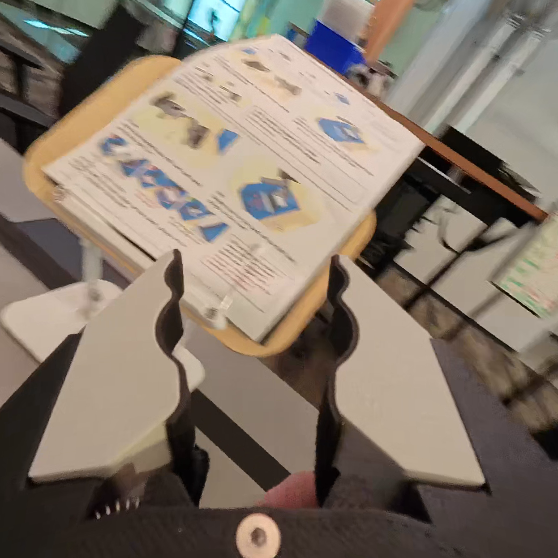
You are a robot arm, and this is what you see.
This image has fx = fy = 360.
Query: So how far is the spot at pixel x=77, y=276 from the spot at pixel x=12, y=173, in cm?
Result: 27.7 cm
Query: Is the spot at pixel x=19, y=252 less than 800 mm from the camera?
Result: Yes
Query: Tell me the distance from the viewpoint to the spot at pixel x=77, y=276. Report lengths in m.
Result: 0.520 m
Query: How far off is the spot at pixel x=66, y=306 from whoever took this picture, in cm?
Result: 46.1 cm
